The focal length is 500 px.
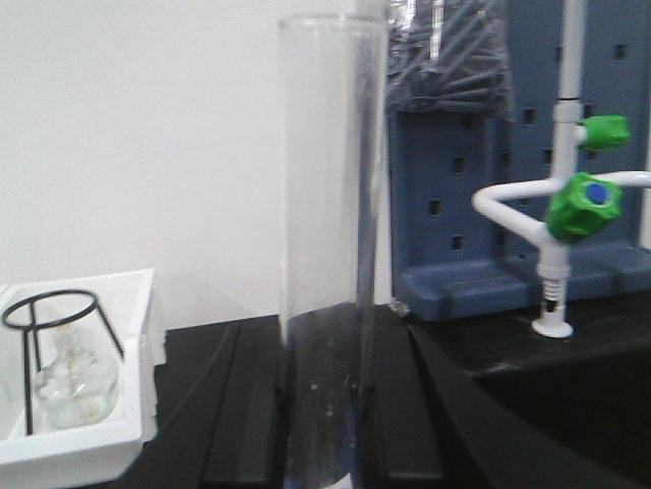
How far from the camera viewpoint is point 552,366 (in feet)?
1.874

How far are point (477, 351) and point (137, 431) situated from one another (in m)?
0.380

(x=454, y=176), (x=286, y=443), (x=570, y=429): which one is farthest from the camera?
(x=454, y=176)

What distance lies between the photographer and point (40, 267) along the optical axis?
0.630 metres

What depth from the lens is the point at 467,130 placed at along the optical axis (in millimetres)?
675

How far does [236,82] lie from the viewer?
0.625 m

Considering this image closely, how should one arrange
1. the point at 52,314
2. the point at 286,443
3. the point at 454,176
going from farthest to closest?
the point at 454,176 → the point at 52,314 → the point at 286,443

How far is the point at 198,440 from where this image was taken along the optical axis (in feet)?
0.248

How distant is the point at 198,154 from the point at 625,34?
23.39 inches

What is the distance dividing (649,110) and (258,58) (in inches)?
22.02

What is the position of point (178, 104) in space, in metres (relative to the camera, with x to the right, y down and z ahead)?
(-0.179, -0.154, 0.617)

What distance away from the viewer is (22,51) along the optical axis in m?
0.567

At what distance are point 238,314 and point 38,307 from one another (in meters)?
0.264

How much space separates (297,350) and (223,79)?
0.576 m

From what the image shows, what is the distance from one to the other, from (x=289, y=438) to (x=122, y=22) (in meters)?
0.603

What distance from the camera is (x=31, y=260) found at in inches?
24.61

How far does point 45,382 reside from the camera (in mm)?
450

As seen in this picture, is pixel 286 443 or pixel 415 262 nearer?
pixel 286 443

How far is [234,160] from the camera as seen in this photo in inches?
25.50

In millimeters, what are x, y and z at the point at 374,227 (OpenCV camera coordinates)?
(10, -1, 100)

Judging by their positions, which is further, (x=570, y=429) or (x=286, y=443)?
(x=570, y=429)

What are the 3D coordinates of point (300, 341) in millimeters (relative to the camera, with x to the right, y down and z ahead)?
(-5, 22, 98)
